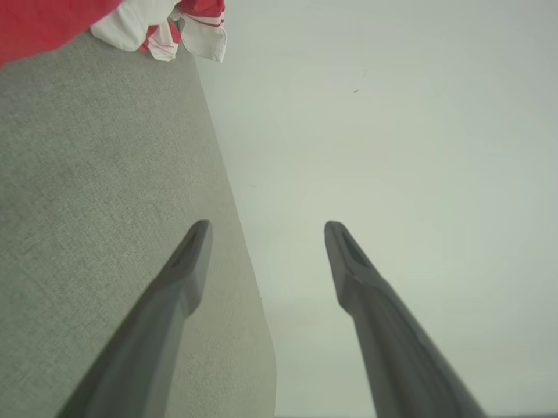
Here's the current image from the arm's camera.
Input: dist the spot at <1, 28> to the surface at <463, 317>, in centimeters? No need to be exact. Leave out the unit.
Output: 115
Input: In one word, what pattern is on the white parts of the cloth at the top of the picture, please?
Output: Striped
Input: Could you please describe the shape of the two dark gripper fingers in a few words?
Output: Long with rounded tips
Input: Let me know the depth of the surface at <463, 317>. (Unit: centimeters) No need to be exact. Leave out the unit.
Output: 91
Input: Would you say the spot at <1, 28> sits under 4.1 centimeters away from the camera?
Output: No.
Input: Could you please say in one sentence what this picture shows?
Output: Two dark gripper fingers are seen in front of a grey surface and a pale, plain background, with some red and white cloth at the top left.
